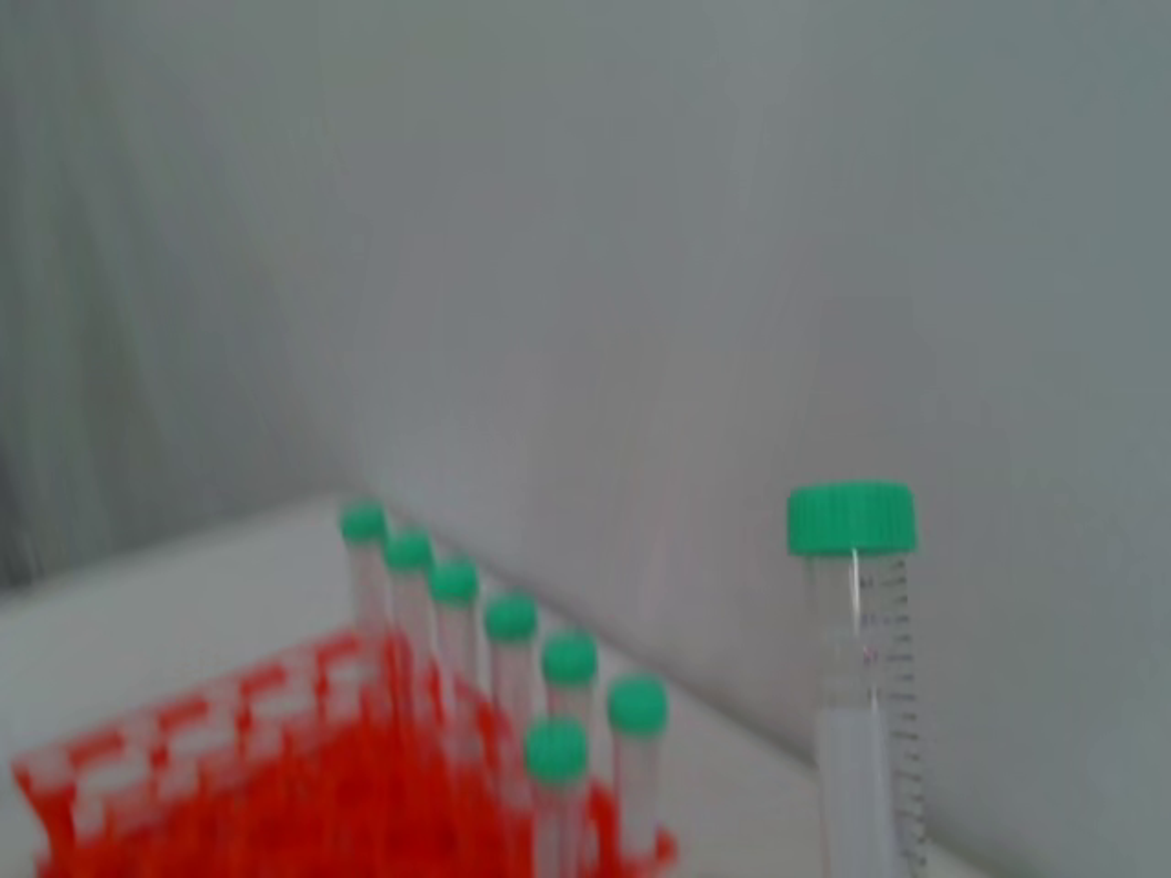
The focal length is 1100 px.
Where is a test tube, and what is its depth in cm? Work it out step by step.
Position in the image: (555, 741)
Edge pixels: (535, 797), (584, 797)
Apparent size = 584 - 535 = 49 px
Real size ≈ 1.6 cm
Depth = focal length × real size / apparent size = 1100 × 1.6 / 49 = 35.9 cm
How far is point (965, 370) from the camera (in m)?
0.428
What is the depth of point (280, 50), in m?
0.642
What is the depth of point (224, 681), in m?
0.590
